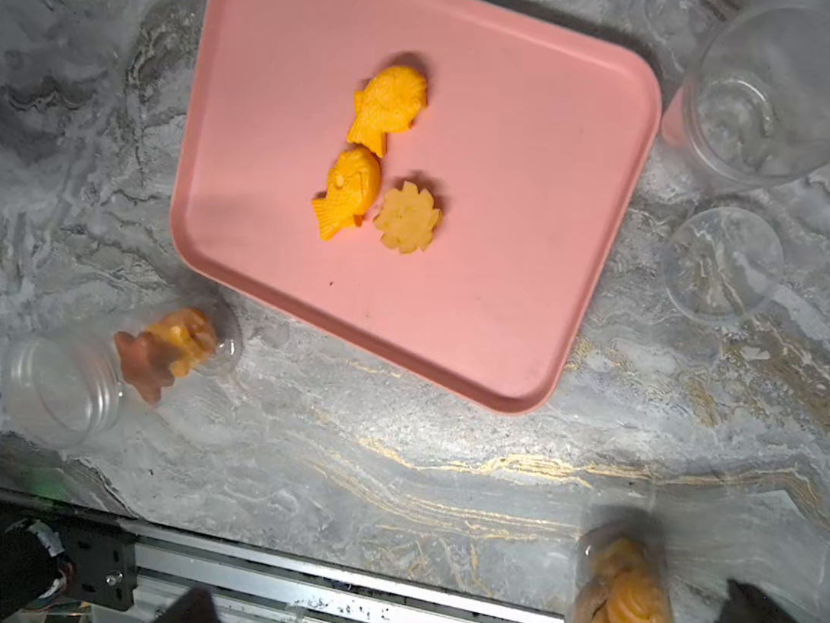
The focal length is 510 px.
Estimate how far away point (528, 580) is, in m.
0.37
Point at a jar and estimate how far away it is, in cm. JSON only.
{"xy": [73, 372], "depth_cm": 29.0}
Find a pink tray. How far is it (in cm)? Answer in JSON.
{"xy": [526, 142], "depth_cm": 32.2}
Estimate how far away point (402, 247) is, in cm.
33.7
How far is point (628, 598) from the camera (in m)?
0.29
